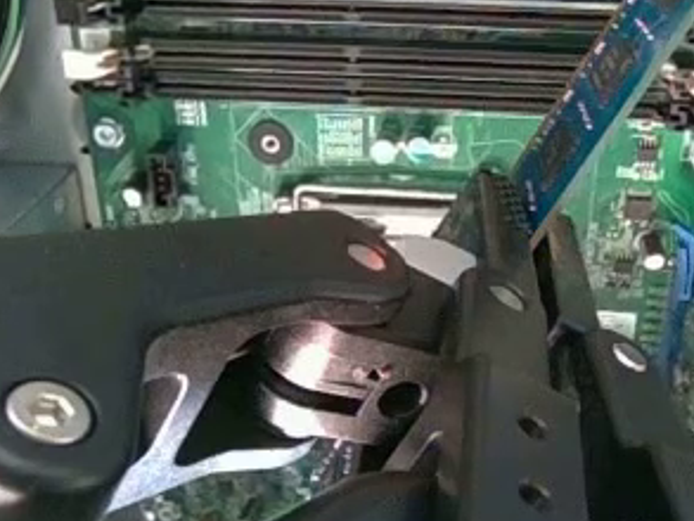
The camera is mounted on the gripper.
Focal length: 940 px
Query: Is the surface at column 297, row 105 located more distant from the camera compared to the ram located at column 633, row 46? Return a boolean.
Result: True
